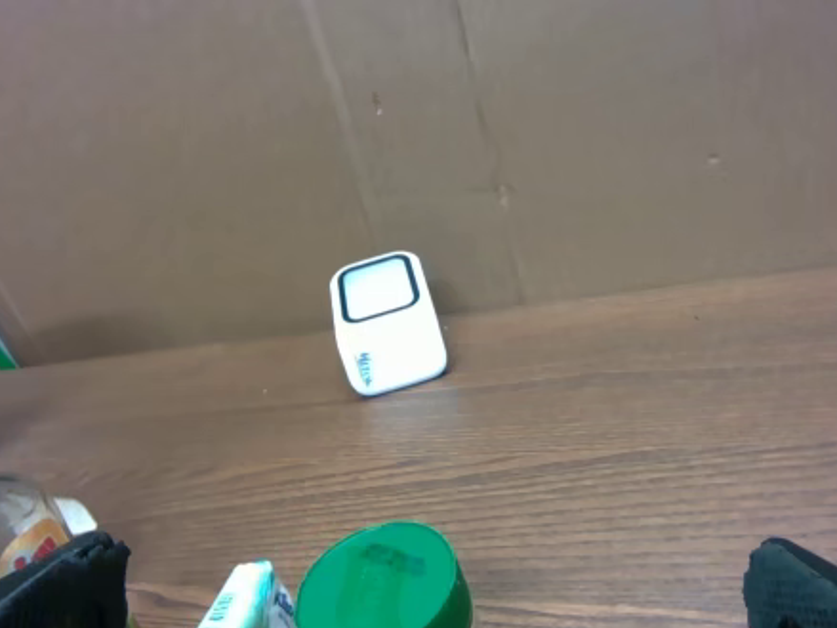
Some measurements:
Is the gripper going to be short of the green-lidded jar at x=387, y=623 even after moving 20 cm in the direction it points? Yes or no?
no
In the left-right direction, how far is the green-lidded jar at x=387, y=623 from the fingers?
left by 2 cm
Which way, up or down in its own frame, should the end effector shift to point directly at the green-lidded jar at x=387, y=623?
down
